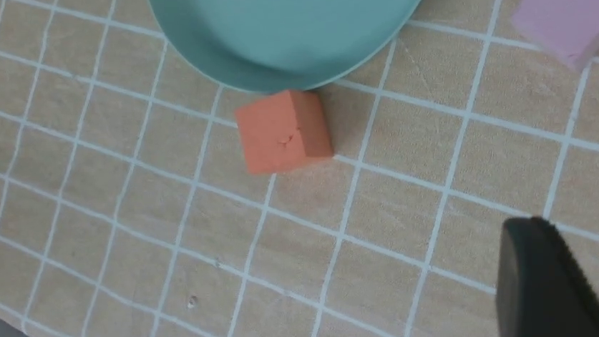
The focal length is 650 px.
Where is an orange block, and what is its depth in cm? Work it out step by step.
Location: (284, 131)
Edges: (242, 143), (326, 120)
Apparent span = √((326 − 242)² + (143 − 120)²) = 87 px
True span ≈ 4.7 cm
Distance from the camera = focal length × true span ÷ apparent span = 650 × 4.7 ÷ 87 = 35.1 cm
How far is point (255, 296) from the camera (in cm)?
36.3
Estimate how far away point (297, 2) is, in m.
0.368
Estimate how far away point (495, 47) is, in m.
0.325
